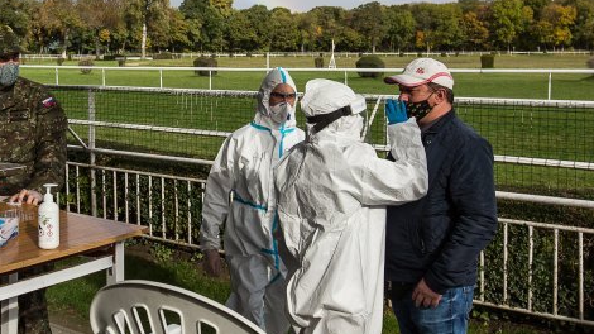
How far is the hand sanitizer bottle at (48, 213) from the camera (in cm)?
273.6
